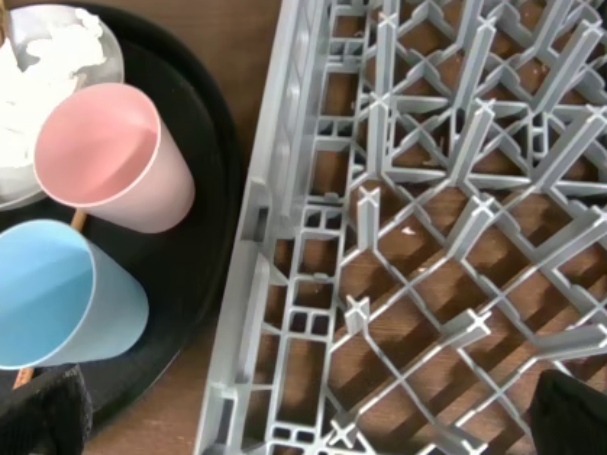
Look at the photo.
What's the camera's distance to pixel (303, 180)? Measure in centimeters. No need to be exact.
Answer:
31cm.
Distance from camera to pixel (290, 9): does it exceed 20cm? (yes/no)
Answer:
Yes.
How far does pixel (425, 225) lie from the point of view of this shot? Measure in centimeters. No need to be exact.
Answer:
30cm.
Looking at this photo, is pixel (565, 300) or pixel (239, 402) farther from where the picture was taken?
Answer:
Pixel (565, 300).
From where this photo was taken, how far away is pixel (558, 220)? Measure in centimeters. No need to be exact.
Answer:
30cm.
What's the camera depth reading for pixel (19, 302)? Measure in centimeters. No need to be exact.
Answer:
28cm.
